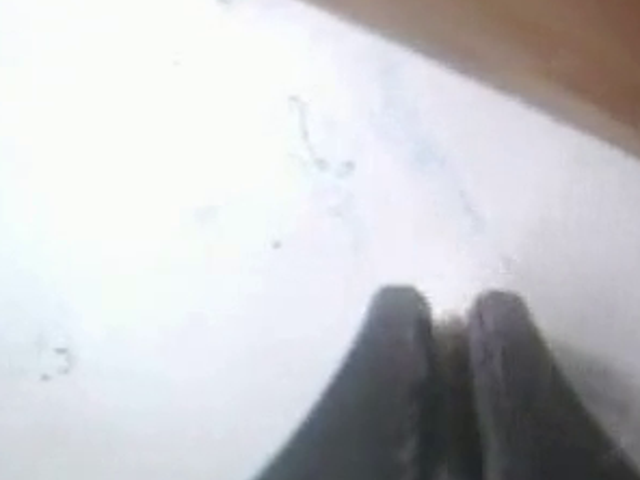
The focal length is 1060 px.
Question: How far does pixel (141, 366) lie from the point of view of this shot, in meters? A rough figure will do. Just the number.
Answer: 0.15

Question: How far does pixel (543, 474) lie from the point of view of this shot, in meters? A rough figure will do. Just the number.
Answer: 0.08

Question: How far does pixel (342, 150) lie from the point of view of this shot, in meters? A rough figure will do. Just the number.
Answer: 0.14

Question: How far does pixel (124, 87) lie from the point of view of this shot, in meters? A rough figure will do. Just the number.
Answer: 0.15

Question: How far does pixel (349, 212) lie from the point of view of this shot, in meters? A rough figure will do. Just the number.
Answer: 0.14

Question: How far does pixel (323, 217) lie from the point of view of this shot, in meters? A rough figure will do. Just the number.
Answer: 0.14

